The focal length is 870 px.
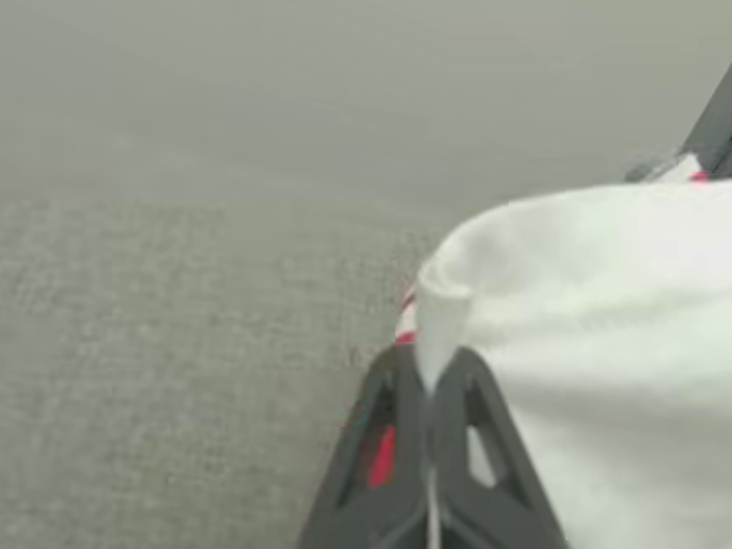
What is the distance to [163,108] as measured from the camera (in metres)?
0.62

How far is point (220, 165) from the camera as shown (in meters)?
0.29

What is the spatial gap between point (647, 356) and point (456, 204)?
20.81 inches

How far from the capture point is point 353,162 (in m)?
0.63

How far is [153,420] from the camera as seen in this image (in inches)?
7.81

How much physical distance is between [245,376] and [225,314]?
2.3 centimetres

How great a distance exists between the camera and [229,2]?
562 mm

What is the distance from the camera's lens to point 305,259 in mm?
258

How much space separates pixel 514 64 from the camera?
568 mm

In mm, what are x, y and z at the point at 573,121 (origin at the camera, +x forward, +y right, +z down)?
(592, 146, -107)

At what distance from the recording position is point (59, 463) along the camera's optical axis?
184 mm

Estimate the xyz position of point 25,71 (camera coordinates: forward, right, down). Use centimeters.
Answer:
(61.1, -22.5, -13.7)

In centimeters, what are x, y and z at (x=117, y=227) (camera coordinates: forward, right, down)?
(24.8, -6.7, -1.3)

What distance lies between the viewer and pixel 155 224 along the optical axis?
253 millimetres
